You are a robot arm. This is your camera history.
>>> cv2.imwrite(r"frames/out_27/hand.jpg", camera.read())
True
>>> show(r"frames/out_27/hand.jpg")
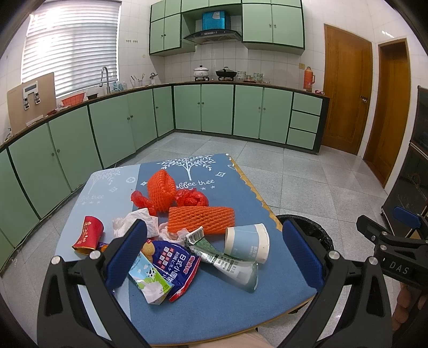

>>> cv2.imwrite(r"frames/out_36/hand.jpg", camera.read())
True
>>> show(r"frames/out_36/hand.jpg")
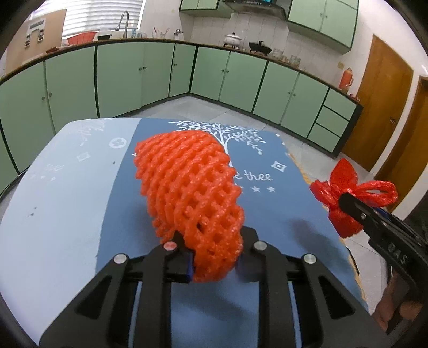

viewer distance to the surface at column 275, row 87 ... 156 cm
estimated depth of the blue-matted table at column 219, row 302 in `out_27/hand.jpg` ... 20 cm
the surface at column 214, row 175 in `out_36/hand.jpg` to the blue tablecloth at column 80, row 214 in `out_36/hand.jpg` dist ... 17 cm
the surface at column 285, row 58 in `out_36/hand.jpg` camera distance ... 144 cm
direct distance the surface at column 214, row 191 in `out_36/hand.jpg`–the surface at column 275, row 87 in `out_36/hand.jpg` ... 190 cm
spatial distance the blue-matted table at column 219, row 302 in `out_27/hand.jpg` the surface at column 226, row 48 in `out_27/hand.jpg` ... 285 cm
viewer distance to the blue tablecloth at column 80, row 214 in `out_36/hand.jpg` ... 14 cm
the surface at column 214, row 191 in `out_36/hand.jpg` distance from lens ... 8 cm
